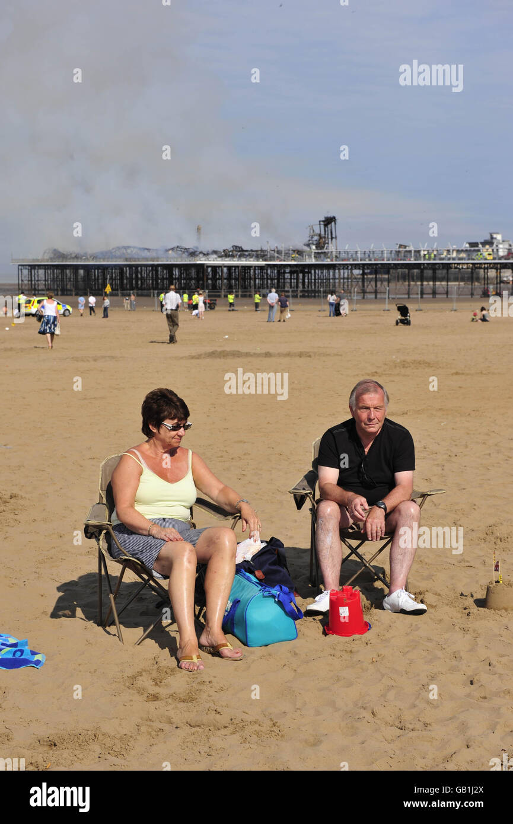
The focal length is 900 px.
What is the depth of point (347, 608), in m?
4.793
